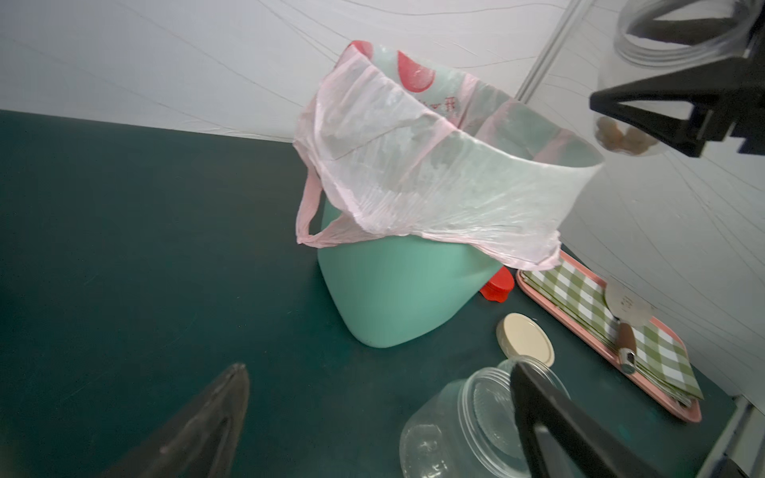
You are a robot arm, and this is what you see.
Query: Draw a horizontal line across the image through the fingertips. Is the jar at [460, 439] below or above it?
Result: below
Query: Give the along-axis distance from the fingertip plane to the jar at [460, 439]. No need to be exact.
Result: 43 mm
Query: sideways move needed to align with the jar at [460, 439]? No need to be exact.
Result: right: 57 mm
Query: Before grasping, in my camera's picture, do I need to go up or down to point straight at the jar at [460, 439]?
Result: down
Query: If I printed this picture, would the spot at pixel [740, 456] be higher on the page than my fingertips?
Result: no
